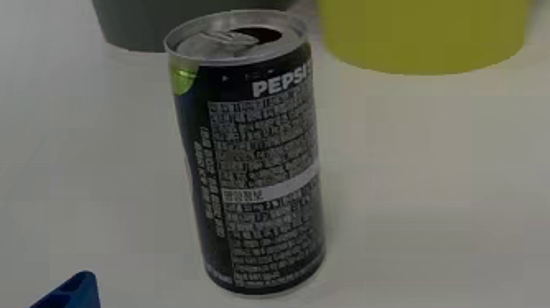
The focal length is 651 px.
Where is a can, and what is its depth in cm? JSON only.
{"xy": [249, 150], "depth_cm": 22.6}
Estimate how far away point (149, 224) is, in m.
0.307
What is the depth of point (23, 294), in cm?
26.6
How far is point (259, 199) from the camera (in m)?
0.235
